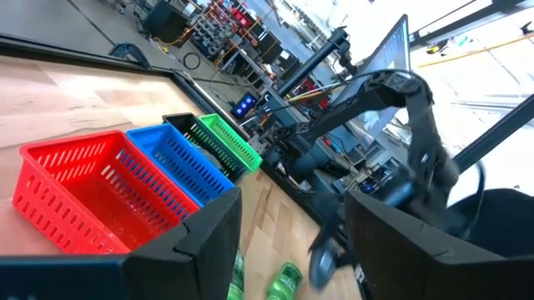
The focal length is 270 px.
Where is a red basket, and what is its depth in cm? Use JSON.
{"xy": [98, 199], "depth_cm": 30.1}
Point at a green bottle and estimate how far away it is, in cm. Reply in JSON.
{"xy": [288, 278], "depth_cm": 42.8}
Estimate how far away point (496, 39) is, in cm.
297.3
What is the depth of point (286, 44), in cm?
404.2
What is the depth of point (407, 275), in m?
0.066
